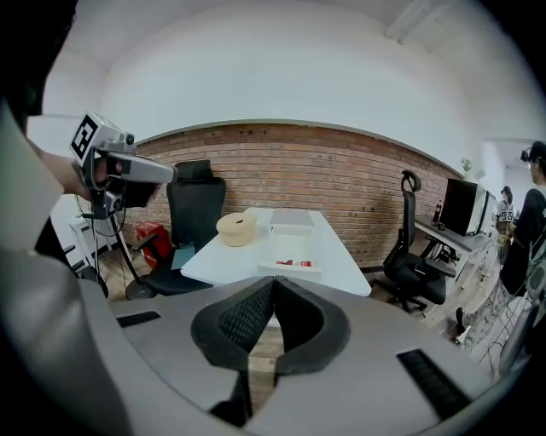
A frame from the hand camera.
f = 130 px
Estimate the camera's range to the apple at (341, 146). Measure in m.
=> Not in the image
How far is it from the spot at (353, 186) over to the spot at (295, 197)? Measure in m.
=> ~0.534 meters
